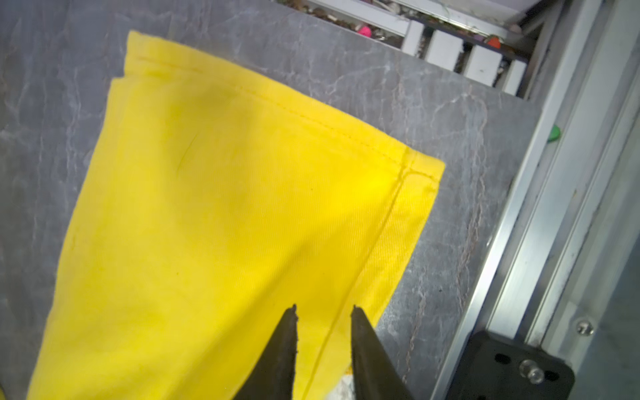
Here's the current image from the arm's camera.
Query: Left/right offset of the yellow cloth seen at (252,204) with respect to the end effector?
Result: left: 4.4cm
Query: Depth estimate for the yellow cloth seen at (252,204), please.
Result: 14.3cm
